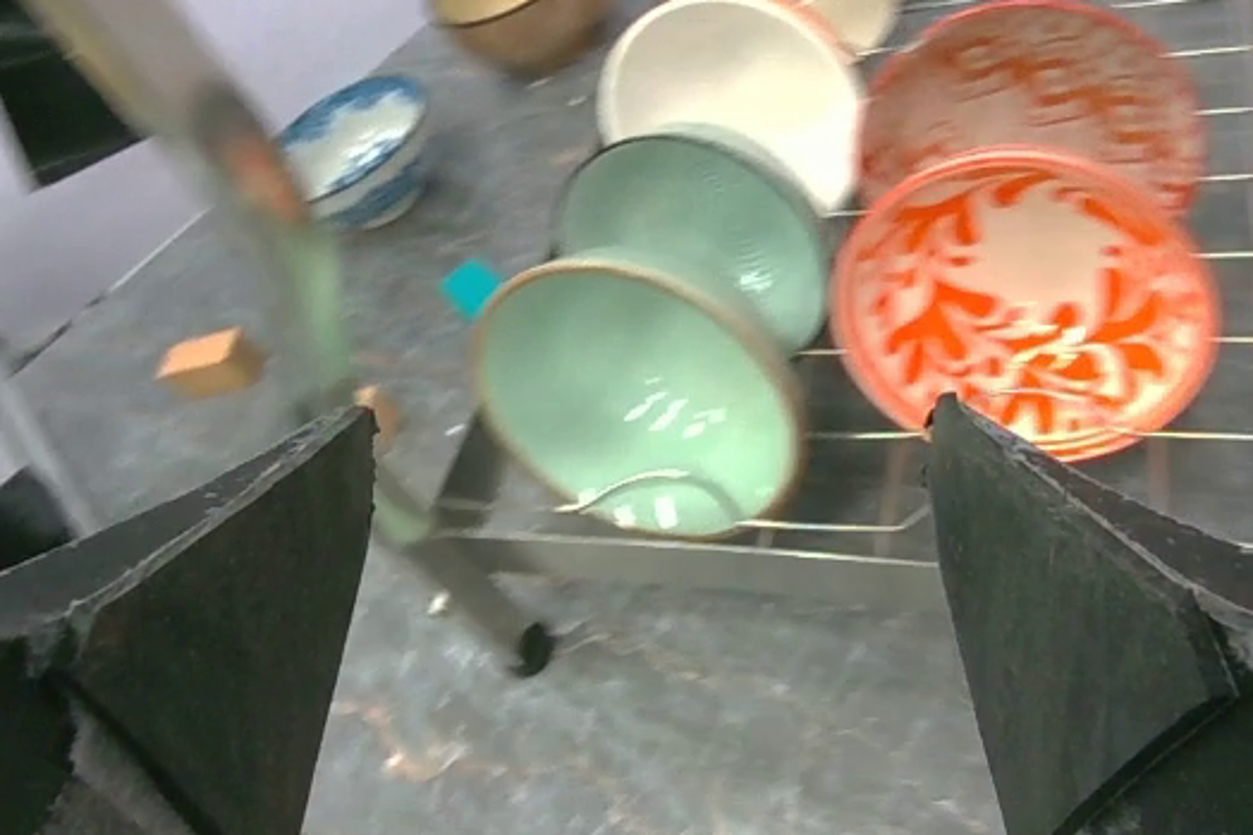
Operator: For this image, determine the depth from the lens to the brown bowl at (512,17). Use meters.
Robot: 0.651 m
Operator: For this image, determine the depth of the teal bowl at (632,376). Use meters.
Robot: 0.359 m
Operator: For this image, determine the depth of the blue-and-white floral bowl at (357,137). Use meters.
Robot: 0.690 m
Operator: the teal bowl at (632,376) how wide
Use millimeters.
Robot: 119 mm
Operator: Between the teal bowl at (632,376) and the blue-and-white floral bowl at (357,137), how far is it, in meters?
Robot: 0.407 m
